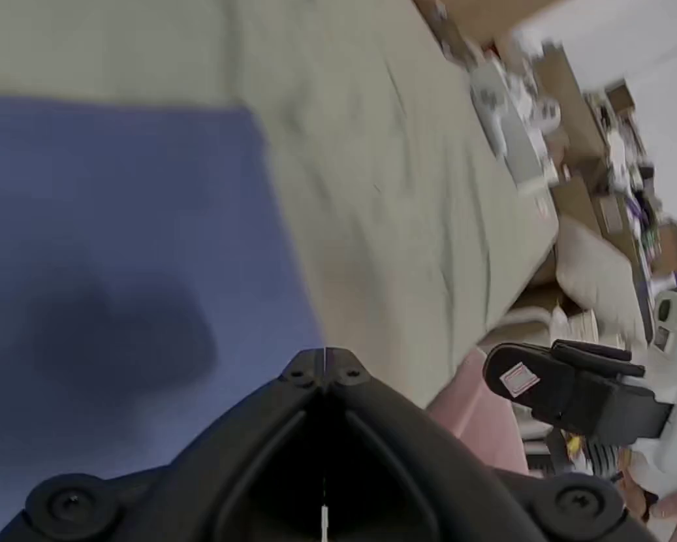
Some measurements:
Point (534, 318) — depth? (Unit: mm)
791 millimetres.
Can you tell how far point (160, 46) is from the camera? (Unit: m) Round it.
0.17 metres.
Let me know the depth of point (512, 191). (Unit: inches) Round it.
25 inches.
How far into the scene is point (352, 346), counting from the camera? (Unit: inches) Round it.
10 inches.
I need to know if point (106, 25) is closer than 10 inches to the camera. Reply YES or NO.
YES.
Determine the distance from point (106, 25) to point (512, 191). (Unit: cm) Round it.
67 centimetres.
